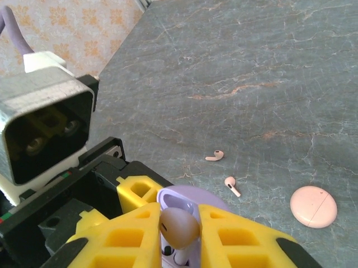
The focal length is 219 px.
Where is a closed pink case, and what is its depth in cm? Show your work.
Position in the image: (313, 207)
Opposite edges: (313, 185), (313, 227)
Size in the image = 227 - 185 = 42 px
Actual size: about 4.9 cm
Depth = focal length * actual size / size in the image = 219 * 4.9 / 42 = 25.6 cm
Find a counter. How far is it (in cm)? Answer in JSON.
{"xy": [252, 67], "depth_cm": 42.2}
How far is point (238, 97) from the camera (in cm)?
40.4
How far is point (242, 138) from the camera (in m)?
0.36
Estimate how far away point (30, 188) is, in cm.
12.3
